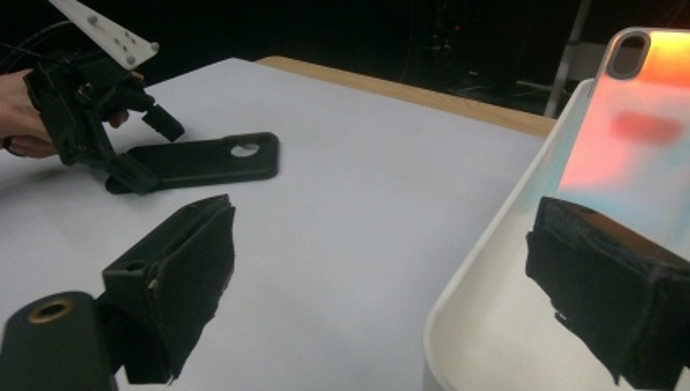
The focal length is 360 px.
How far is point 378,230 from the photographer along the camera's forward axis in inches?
11.07

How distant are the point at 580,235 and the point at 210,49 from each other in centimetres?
144.4

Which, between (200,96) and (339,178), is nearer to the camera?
(339,178)

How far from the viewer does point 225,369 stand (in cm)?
19.9

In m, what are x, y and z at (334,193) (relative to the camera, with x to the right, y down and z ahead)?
(-0.009, -0.002, 0.322)

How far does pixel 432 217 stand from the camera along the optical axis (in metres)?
0.29

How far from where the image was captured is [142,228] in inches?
11.62

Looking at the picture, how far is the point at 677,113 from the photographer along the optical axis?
0.24 meters

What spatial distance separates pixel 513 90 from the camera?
1.66 m

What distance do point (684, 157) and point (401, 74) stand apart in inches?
56.41

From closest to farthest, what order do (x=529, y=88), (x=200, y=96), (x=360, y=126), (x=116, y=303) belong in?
1. (x=116, y=303)
2. (x=360, y=126)
3. (x=200, y=96)
4. (x=529, y=88)

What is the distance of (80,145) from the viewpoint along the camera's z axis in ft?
0.95

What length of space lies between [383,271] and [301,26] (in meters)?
1.53

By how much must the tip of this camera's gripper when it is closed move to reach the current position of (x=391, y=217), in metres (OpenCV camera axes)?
(0.030, 0.012, 0.180)

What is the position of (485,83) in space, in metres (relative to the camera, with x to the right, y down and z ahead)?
(0.760, -0.595, 1.892)

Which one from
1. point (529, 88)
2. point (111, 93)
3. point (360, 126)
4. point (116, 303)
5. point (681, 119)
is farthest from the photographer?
point (529, 88)

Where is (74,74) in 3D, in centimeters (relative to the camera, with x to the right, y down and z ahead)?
(-22.8, -10.2, 29.6)

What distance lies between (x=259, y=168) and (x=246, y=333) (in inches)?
6.71

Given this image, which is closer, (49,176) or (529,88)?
(49,176)

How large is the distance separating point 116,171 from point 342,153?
8.25 inches

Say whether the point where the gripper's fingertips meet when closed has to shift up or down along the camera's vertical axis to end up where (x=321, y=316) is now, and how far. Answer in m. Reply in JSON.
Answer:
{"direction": "down", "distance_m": 0.070}

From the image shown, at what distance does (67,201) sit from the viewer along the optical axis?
0.33 metres

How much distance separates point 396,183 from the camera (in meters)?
0.33

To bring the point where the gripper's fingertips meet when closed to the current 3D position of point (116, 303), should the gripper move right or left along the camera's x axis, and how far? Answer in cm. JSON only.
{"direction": "left", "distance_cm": 4.9}

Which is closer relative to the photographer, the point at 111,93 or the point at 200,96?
the point at 111,93

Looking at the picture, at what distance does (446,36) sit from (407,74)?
1.526 ft

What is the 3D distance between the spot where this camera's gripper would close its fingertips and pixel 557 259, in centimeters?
5.2
